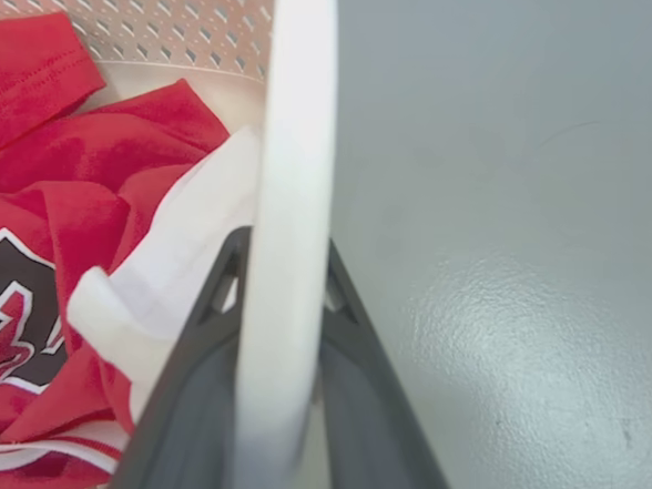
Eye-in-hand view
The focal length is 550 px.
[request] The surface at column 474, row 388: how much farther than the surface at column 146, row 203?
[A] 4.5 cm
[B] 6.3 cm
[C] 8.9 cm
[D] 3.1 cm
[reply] A
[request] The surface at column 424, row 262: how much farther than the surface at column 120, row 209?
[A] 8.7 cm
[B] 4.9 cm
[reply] B
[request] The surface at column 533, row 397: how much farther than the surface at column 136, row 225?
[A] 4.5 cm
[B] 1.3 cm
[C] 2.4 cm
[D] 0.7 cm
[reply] A
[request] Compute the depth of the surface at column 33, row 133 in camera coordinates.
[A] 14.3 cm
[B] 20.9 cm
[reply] B
